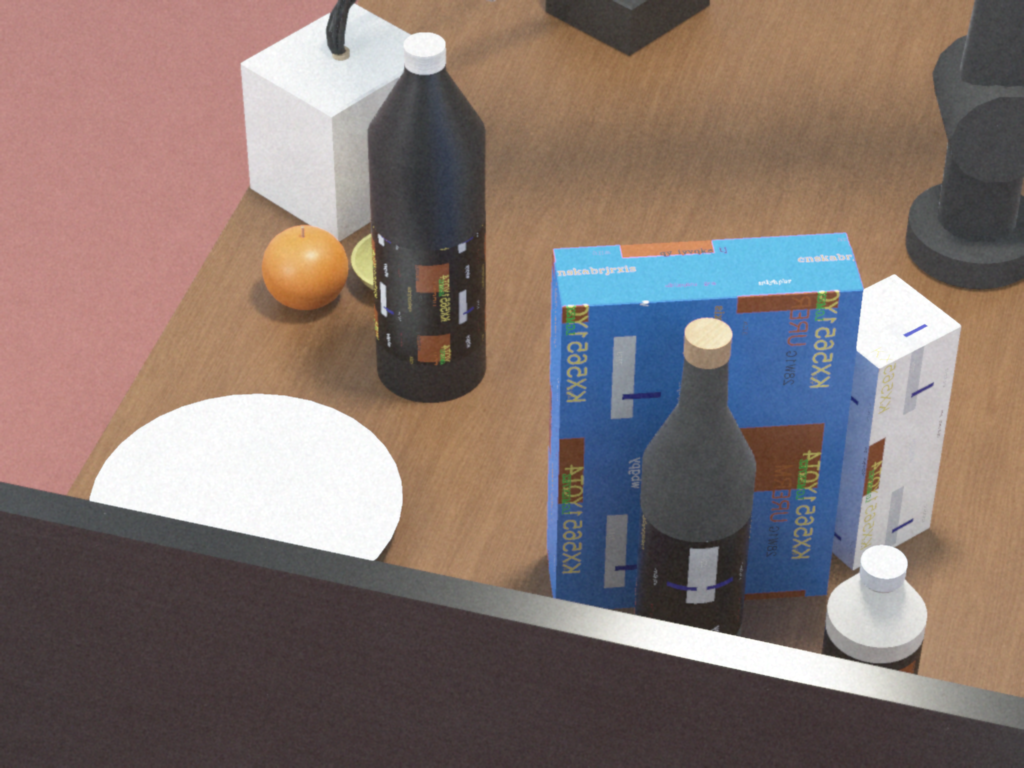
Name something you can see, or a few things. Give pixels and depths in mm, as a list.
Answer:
- bottle [697, 498]: 1717 mm

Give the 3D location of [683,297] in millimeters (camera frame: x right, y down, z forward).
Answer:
(112, -57, 1711)

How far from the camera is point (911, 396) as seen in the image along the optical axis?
184.3cm

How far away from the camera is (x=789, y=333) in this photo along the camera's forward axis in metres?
1.74

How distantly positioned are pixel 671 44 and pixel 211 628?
1.21 metres

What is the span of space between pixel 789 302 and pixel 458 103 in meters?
0.33

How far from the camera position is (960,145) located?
207.9 cm

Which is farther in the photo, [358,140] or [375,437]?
[358,140]

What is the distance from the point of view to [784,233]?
2227mm

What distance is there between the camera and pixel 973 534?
196.0cm

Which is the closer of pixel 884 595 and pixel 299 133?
pixel 884 595

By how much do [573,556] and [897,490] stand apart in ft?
0.81

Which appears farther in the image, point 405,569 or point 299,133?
point 299,133

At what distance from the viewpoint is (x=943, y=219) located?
2175 millimetres

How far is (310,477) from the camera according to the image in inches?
78.62

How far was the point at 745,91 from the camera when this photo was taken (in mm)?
2381

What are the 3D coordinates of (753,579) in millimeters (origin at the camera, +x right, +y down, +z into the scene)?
(175, 142, 1894)

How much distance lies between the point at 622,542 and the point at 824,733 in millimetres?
585
